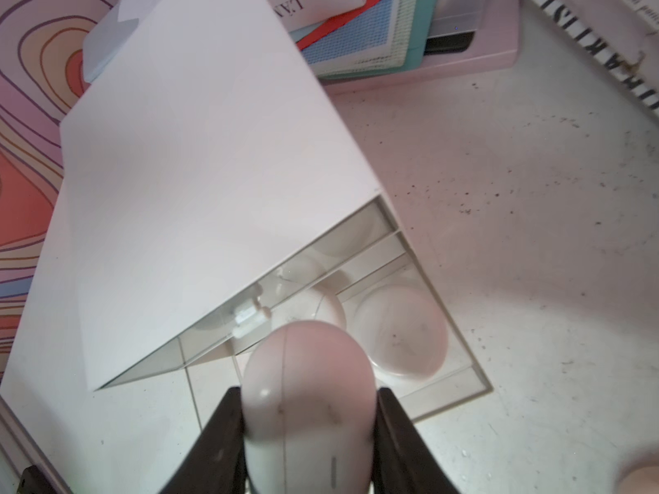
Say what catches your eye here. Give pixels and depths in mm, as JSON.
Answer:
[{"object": "white drawer box", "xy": [197, 171], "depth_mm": 119}, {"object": "white earphone case", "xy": [308, 363], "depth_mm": 79}]

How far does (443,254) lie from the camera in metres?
0.212

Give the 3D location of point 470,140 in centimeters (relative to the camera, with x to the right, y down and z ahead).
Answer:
(10.6, -7.6, 21.7)

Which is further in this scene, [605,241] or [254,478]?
[605,241]

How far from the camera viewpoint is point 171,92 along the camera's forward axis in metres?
0.136

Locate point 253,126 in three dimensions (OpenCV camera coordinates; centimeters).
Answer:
(-3.1, -4.5, 11.1)

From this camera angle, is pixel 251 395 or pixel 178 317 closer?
pixel 251 395

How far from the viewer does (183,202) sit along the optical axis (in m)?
0.119

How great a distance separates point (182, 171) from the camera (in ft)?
0.405

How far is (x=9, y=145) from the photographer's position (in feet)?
1.365

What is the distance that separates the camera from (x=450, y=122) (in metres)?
0.225

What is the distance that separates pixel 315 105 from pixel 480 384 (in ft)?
0.633

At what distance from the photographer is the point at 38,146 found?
445mm

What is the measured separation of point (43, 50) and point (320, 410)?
2.243ft

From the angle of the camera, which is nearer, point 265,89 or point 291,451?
point 291,451

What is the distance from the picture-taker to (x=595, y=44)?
171mm

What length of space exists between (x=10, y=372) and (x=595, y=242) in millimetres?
747

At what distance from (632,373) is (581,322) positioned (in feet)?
0.103
